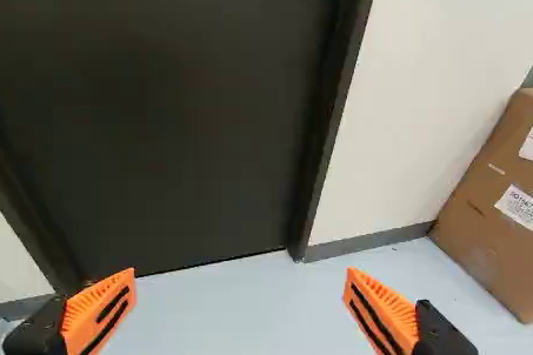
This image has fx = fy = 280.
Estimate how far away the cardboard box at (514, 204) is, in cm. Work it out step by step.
Real size ≈ 81.3 cm
Edge pixels: (514, 94), (514, 313)
Size in pixels = 313 - 94 = 219 px
Depth = focal length * real size / size in pixels = 280 * 81.3 / 219 = 103.9 cm
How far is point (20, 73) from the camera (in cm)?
65.5
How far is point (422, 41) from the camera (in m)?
0.79
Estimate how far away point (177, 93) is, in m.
0.76
